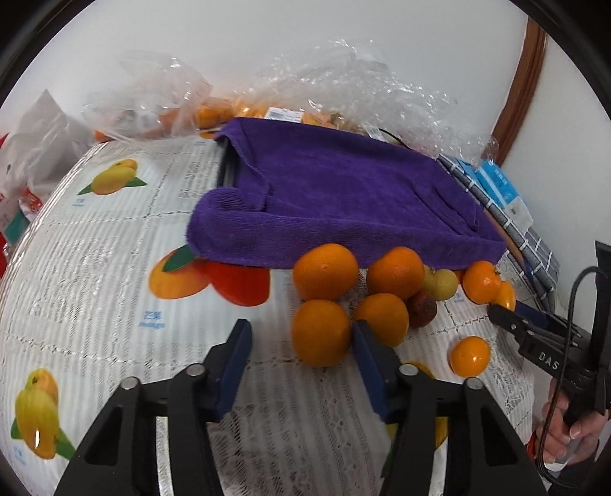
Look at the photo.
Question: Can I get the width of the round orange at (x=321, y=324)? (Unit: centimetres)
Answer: 3.0 centimetres.

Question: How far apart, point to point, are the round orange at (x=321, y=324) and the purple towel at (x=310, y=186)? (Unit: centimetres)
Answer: 16.0 centimetres.

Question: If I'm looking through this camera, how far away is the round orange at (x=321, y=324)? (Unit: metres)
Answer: 0.110 metres.

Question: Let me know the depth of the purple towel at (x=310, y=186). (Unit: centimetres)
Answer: 22.9 centimetres.

